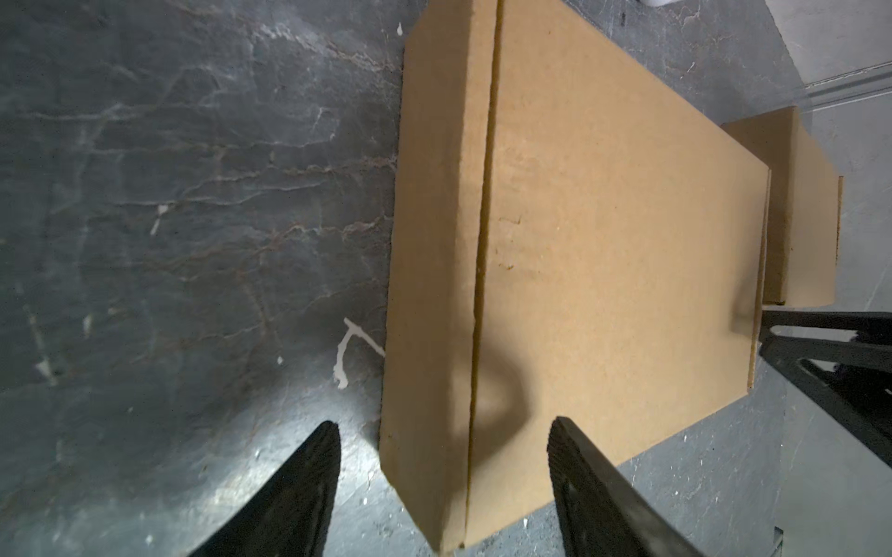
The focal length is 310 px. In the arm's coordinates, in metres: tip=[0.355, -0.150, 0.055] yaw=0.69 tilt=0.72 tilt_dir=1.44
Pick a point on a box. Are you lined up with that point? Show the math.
Box: pixel (574, 296)
Spot straight below the gripper: (442, 444)
Error right in the picture ≈ 0.052 m
Error up in the picture ≈ 0.039 m
Picture right, in the arm's axes = (cos(yaw), sin(yaw)) = (cos(0.69), sin(0.69)) = (0.771, 0.637)
Picture up, in the arm's axes = (-sin(yaw), cos(yaw)) = (-0.637, 0.771)
Move = error right × picture right + error up × picture up = 0.052 × (0.771, 0.637) + 0.039 × (-0.637, 0.771) = (0.015, 0.063) m
New position = tip + move = (0.355, -0.150) + (0.015, 0.063) = (0.370, -0.087) m
Distance to move = √(0.015² + 0.063²) = 0.065 m
Lined up (within 0.02 m)? 0.065 ≥ 0.02, so no
